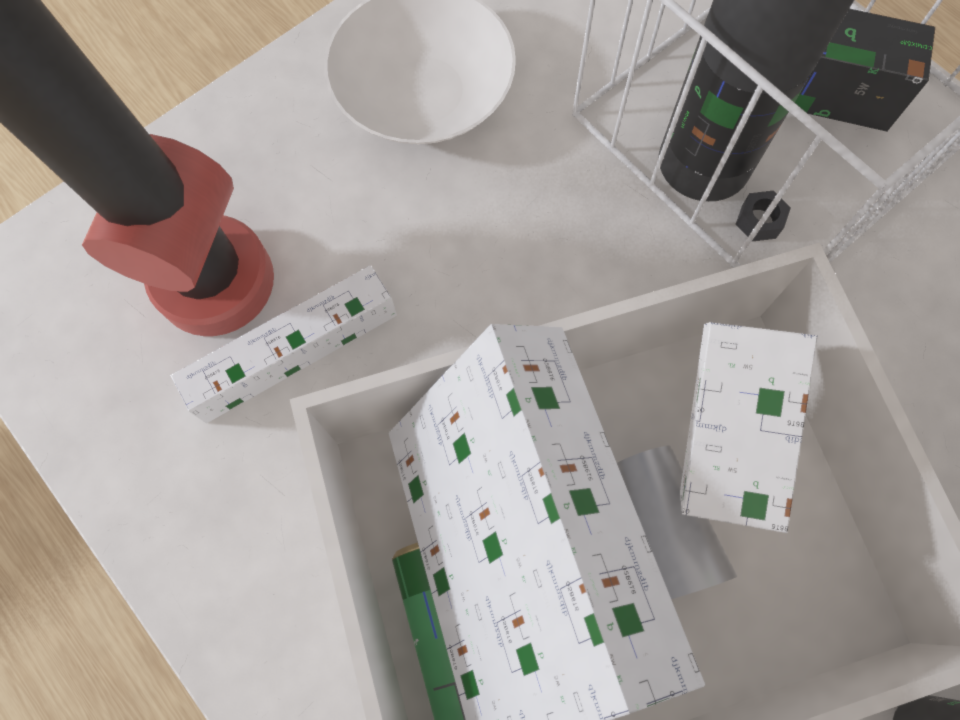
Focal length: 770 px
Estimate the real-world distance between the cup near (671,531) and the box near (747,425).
11.3 cm

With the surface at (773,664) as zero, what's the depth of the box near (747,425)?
-10.0 cm

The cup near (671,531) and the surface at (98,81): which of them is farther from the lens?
the cup near (671,531)

